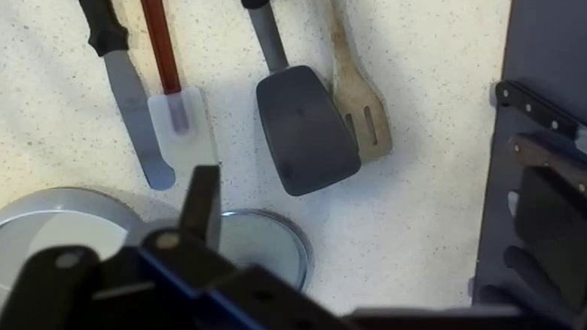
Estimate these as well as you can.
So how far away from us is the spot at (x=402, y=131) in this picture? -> 58.9 centimetres
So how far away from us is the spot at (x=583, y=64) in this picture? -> 48.0 centimetres
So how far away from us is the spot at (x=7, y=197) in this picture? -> 50.6 centimetres
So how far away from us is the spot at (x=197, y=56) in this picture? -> 48.6 centimetres
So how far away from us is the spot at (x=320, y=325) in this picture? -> 8.7 centimetres
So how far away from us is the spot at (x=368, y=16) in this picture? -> 51.2 centimetres
